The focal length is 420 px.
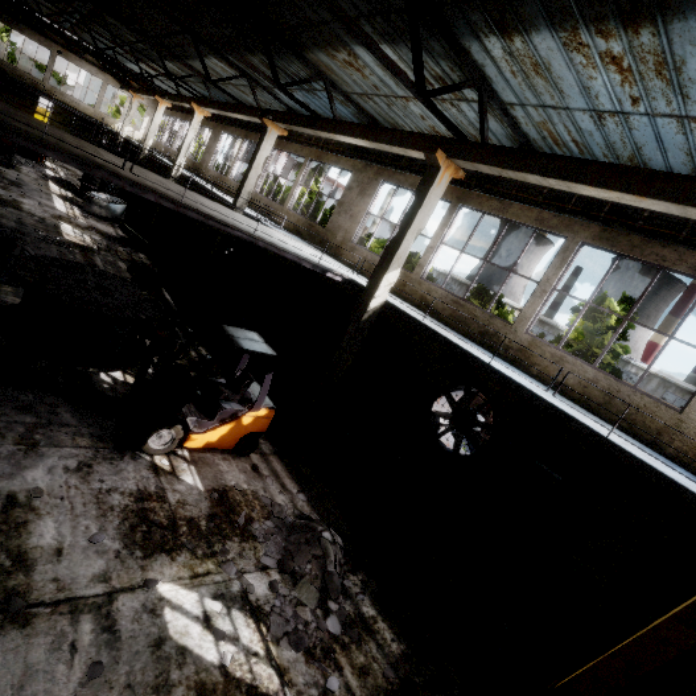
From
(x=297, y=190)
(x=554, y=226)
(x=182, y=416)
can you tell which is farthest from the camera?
(x=297, y=190)

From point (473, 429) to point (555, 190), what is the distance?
22.1 ft

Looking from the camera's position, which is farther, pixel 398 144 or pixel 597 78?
pixel 398 144

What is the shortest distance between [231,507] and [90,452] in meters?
2.52

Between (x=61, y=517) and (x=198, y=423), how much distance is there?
2712 millimetres

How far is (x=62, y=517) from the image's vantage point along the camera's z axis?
5.61 m

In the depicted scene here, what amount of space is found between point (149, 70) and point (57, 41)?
10.3 meters

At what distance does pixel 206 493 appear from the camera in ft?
24.2

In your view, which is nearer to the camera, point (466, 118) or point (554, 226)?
point (554, 226)

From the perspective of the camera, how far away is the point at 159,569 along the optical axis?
562 centimetres

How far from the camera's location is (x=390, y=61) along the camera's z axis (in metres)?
8.19

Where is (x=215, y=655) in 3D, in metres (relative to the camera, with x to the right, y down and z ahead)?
(-1.57, 3.64, 5.00)

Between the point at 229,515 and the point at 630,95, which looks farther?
the point at 630,95

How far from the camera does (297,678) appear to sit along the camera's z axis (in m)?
5.25

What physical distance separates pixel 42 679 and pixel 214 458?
4.49 meters

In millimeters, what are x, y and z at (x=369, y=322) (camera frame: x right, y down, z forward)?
(547, -682, 11443)

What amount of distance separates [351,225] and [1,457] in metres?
13.9

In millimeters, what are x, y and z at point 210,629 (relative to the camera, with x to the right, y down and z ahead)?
(-1720, 3498, 5250)

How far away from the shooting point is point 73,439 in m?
6.97

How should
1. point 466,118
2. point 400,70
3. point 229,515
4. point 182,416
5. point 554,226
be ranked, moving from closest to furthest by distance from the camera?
point 229,515
point 182,416
point 400,70
point 554,226
point 466,118

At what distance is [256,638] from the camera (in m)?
5.45

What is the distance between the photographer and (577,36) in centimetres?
706

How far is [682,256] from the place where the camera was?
9.20 metres
